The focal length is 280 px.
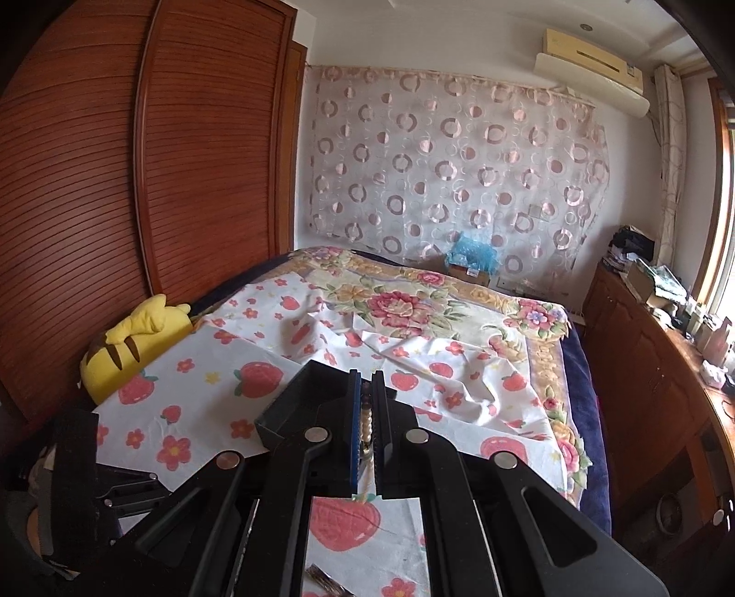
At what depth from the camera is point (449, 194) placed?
183.1 centimetres

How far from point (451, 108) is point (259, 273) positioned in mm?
1646

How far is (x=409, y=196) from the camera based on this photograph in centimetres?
193.5

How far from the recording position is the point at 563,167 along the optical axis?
1385 mm

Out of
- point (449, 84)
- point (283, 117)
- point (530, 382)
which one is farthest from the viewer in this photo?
point (449, 84)

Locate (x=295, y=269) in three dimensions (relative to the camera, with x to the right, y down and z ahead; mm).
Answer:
(-327, -184, 1274)

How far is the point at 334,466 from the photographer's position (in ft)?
0.23

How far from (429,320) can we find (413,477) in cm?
107.4

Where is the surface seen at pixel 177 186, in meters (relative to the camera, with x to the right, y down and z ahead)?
(-0.661, -0.429, 0.758)

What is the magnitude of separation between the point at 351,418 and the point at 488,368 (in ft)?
2.73

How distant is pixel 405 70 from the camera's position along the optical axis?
1.48 metres

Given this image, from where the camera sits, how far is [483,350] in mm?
928

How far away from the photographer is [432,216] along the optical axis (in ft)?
6.41

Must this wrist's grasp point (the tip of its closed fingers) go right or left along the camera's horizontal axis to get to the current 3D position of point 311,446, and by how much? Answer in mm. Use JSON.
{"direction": "left", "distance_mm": 17}

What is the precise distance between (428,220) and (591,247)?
1272 mm

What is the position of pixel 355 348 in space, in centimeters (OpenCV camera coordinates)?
(-3.4, 12.6, 90.6)

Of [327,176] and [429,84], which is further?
[327,176]

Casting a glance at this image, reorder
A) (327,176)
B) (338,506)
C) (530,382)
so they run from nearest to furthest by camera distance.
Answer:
(338,506), (530,382), (327,176)

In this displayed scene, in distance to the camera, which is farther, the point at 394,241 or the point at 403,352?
the point at 394,241

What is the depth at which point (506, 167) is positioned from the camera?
158.1 centimetres

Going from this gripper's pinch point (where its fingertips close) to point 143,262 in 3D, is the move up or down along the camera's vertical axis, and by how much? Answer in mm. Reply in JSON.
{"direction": "up", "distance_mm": 198}

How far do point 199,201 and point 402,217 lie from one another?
1.49m

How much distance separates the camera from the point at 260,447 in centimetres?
31.1

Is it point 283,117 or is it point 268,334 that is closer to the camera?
point 268,334

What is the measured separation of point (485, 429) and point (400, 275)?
3.641 ft

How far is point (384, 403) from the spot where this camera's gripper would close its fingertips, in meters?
0.03

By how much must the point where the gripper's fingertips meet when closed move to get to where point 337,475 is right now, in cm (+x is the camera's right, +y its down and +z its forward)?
(-0.9, 0.9, -6.1)
